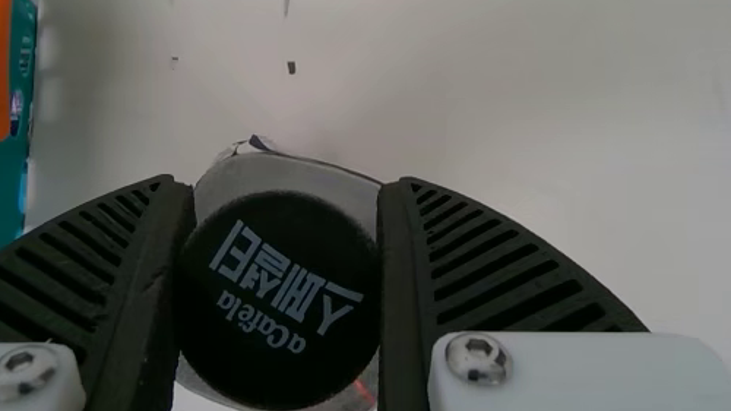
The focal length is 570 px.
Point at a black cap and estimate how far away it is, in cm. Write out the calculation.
Position in the image: (277, 278)
Edges: (277, 193), (277, 408)
Size in the image = 408 − 193 = 215 px
Real size ≈ 3.8 cm
Depth = focal length × real size ÷ size in the image = 570 × 3.8 ÷ 215 = 10.1 cm
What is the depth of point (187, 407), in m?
0.255
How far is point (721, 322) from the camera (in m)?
0.265
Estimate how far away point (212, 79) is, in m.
0.286
